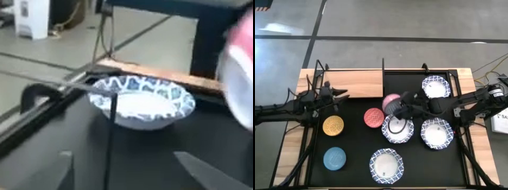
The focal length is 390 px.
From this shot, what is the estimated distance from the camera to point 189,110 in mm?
652

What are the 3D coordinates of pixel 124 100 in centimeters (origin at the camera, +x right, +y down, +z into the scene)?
(-0.7, 1.0, 73.6)

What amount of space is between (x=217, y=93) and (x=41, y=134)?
0.389m

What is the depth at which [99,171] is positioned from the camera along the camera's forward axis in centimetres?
52.5

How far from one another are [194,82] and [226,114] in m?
0.131

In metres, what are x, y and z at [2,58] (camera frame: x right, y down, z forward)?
(-1.238, -0.361, 3.743)

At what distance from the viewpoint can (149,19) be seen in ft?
16.894

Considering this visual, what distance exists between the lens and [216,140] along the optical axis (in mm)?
644

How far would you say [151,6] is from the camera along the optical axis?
117.6 centimetres

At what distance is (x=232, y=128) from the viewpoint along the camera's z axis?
0.688 meters

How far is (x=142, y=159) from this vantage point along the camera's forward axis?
56.6 centimetres

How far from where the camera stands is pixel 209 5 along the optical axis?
1.101 metres

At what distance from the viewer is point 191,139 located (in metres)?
0.641

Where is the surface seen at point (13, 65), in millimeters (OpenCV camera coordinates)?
(-1080, -277, 3585)

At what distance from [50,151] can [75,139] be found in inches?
2.12
